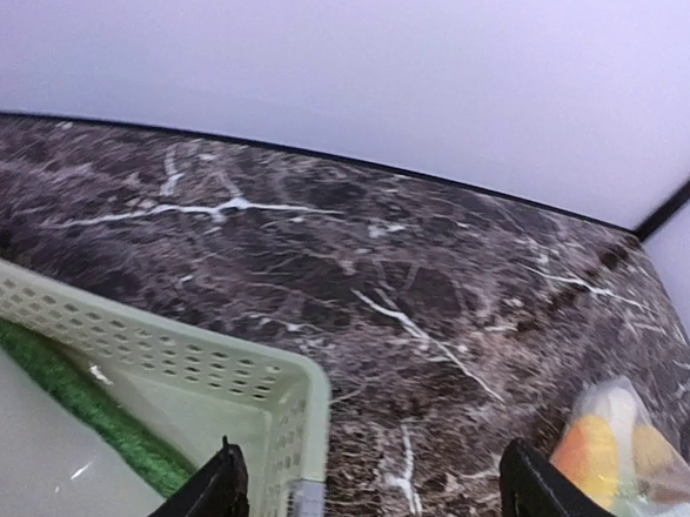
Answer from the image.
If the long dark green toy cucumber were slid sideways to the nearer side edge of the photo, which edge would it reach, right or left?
Left.
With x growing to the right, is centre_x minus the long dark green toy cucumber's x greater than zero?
Yes.
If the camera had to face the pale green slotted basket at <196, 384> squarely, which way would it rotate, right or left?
Left.
